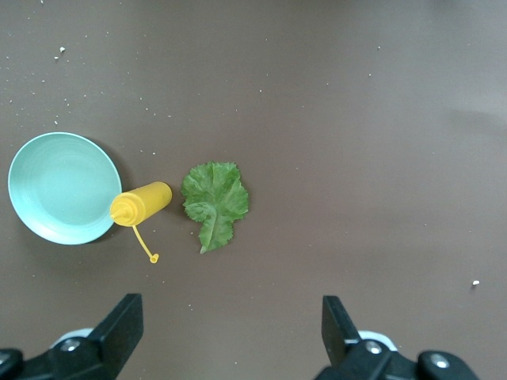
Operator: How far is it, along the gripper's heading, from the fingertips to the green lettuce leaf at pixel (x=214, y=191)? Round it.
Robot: 38 cm.
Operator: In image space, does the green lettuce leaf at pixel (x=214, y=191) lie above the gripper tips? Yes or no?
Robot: Yes.
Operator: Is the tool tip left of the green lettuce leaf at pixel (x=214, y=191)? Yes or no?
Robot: No.
